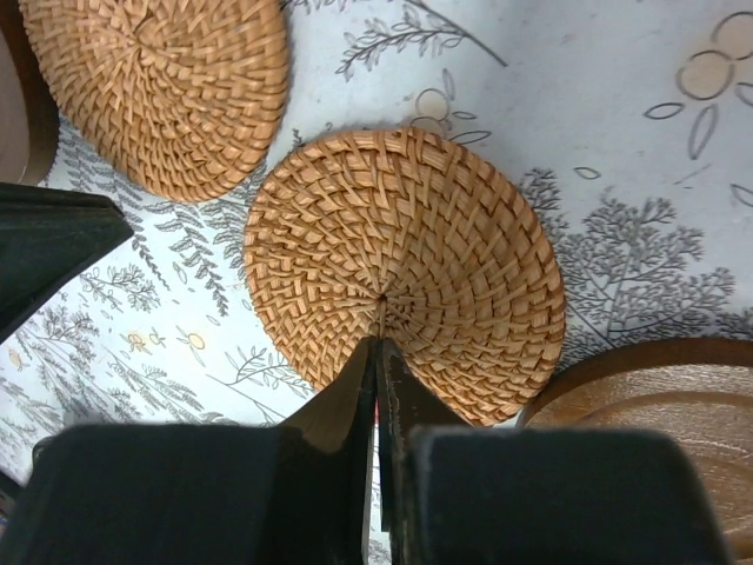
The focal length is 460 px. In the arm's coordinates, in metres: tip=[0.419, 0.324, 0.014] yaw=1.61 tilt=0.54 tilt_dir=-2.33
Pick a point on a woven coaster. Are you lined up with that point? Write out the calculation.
Woven coaster: pixel (391, 234)
Where the gripper would land: (381, 341)
Error right in the image ~ 0.003 m
Error up in the image ~ 0.038 m
Image right, in the arm's axes = (cos(yaw), sin(yaw)) = (cos(1.61), sin(1.61)) = (-0.039, 0.999)
Image up, in the arm's axes = (-sin(yaw), cos(yaw)) = (-0.999, -0.039)
Move = error right * image right + error up * image up = 0.003 * (-0.039, 0.999) + 0.038 * (-0.999, -0.039) = (-0.038, 0.002) m
Target = tip + move = (0.419, 0.324) + (-0.038, 0.002) = (0.381, 0.326) m
Distance to move = sqrt((-0.038)**2 + 0.002**2) = 0.038 m
Lined up (within 0.02 m)? 0.038 >= 0.02, so no
